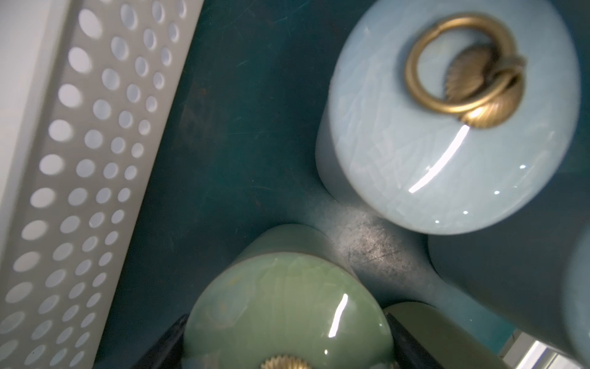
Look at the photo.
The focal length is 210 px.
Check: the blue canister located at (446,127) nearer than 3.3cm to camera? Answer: Nope.
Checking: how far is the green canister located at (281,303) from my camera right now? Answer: About 6.6cm.
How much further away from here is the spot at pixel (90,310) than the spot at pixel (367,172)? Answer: About 6.1cm.
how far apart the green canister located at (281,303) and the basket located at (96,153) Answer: About 10.8cm.
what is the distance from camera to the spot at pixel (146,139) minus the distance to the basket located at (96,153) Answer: About 2.8cm.
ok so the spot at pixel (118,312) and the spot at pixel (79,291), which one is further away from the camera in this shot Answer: The spot at pixel (118,312).
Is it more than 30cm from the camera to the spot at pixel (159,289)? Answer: Nope.
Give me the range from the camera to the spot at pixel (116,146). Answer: About 10.7cm.
